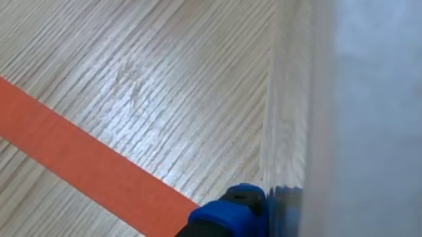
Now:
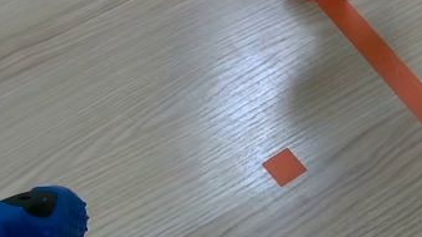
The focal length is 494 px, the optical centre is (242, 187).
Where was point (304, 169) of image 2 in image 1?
out of view
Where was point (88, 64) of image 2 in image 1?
out of view
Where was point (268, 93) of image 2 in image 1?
out of view
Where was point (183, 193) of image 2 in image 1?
out of view
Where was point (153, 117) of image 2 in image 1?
out of view
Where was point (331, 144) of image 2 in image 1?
out of view
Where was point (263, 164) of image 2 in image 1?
out of view
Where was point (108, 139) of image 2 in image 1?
out of view
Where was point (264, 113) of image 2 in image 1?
out of view
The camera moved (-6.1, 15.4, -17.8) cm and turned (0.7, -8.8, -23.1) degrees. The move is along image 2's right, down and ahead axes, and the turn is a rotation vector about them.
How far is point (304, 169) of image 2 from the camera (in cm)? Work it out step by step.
Match in image 1: out of view, so can't triangulate
Depth ≈ 30.3 cm
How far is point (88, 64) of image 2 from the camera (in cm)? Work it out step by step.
Match in image 1: out of view, so can't triangulate
Depth ≈ 33.7 cm
